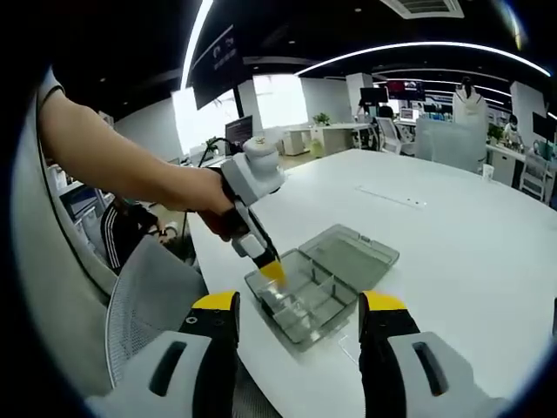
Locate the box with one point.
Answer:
(305, 300)

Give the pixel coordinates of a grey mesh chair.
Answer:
[148, 305]

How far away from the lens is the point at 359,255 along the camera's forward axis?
334mm

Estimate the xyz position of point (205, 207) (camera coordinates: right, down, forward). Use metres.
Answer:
(-0.106, -0.006, 0.206)

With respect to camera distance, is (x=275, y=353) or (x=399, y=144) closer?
(x=275, y=353)

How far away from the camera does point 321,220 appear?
509 mm

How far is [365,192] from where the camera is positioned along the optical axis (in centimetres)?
61.5

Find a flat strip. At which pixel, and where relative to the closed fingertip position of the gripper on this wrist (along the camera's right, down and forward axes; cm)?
(392, 198), offset (31.4, -10.0, 41.6)

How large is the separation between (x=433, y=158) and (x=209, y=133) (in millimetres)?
4100

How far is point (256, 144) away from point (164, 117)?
4445 mm

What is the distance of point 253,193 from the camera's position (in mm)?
212

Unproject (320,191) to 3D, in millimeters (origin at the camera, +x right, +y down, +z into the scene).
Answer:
(105, -81, 691)

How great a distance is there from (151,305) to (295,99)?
5.495 m

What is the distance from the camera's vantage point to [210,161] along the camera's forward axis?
7.684 ft

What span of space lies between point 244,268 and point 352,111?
6277mm

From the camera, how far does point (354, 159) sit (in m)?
1.017

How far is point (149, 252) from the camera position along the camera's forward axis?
0.880 ft

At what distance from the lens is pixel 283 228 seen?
509 mm

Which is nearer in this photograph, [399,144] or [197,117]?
[399,144]

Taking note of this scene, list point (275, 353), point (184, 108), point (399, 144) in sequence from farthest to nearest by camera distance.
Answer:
point (184, 108), point (399, 144), point (275, 353)

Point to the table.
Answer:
(470, 261)
